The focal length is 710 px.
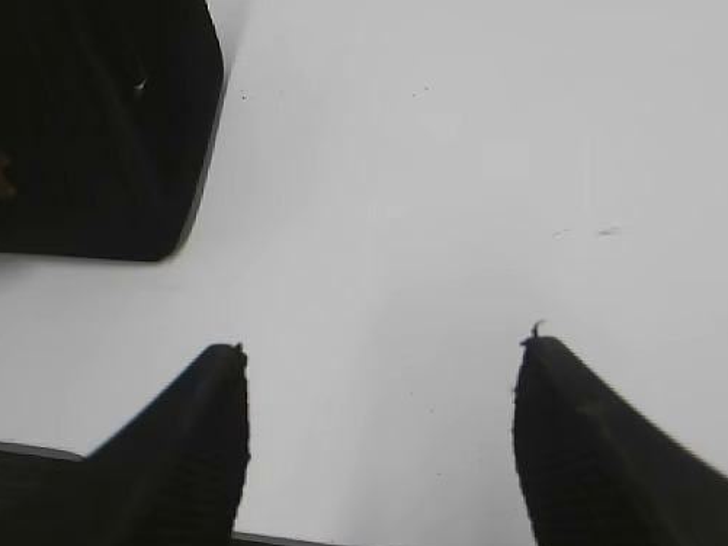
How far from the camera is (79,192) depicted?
1.178ft

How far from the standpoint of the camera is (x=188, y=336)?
1.224 feet

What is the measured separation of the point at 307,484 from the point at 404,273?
12.2 cm

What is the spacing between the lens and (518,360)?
363 millimetres

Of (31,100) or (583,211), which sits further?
(583,211)

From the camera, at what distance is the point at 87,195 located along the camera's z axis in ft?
1.185

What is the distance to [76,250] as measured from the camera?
391mm

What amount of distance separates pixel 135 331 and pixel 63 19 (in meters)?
0.158

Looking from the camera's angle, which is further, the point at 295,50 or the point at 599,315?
the point at 295,50

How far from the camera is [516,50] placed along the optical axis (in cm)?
47.8

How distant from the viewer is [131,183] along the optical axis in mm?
358

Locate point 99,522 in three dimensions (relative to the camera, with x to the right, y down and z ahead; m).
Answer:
(-0.025, 0.024, 0.071)

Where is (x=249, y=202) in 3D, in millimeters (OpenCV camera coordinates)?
(-67, -41, 416)

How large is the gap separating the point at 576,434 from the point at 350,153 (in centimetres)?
35.7

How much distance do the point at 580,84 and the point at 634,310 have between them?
167 mm

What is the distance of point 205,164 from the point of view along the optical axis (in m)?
0.431

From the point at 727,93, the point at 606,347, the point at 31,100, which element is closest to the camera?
the point at 31,100

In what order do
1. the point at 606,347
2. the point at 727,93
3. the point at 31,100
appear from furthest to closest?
the point at 727,93
the point at 606,347
the point at 31,100

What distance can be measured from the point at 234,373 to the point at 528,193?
336mm

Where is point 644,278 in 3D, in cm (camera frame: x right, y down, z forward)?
(15.4, 0.3, 38.7)

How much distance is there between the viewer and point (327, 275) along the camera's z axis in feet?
1.281

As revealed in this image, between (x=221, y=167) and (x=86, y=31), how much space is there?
144 mm

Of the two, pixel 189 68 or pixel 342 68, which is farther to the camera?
pixel 342 68
